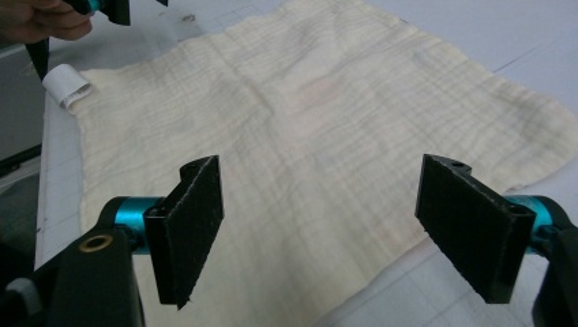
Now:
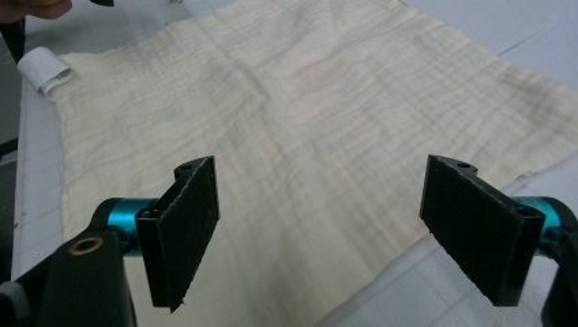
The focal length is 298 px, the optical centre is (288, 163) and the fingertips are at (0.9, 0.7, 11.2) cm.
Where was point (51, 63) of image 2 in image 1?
[72, 79]
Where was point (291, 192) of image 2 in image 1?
[292, 202]
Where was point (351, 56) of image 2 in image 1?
[352, 72]
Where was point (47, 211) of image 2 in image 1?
[66, 217]
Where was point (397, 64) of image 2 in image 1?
[396, 80]
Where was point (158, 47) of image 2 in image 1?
[171, 63]
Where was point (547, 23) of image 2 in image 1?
[542, 41]
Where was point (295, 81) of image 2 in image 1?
[298, 96]
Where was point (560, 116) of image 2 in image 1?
[550, 131]
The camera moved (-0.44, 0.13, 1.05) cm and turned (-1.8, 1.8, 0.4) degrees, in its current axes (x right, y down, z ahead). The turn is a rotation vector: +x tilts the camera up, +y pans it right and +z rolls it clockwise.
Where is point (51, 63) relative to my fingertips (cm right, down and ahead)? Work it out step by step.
Same point in image 1: (72, 79)
Lens distortion: small
Corrected for the turn = (72, 79) rotated by (1.8, -1.8, -0.4) degrees = (55, 68)
Shift in y = 68 - 63 = 5 px, too small to triangulate
Estimated depth ≈ 24.9 cm
Right of the camera ≈ -20.1 cm
Down from the camera ≈ -8.5 cm
Offset = (right, down, depth) - fingertips = (-20.1, -8.5, 24.9) - (0.9, 0.7, 11.2) = (-21.0, -9.2, 13.7) cm
Between the fingers? no
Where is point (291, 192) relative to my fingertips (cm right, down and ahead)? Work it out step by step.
Same point in image 1: (292, 202)
Lens distortion: small
Corrected for the turn = (292, 202) rotated by (1.8, -1.8, -0.4) degrees = (283, 193)
Shift in x = 283 - 291 = -8 px, too small to triangulate
Estimated depth ≈ 15.7 cm
Right of the camera = (x - centre x) * depth / focal length = (291 - 288) * 15.7 / 298 = 0.2 cm
Down from the camera = (y - centre y) * depth / focal length = (192 - 163) * 15.7 / 298 = 1.5 cm
Offset = (right, down, depth) - fingertips = (0.2, 1.5, 15.7) - (0.9, 0.7, 11.2) = (-0.7, 0.8, 4.5) cm
Between the fingers? no
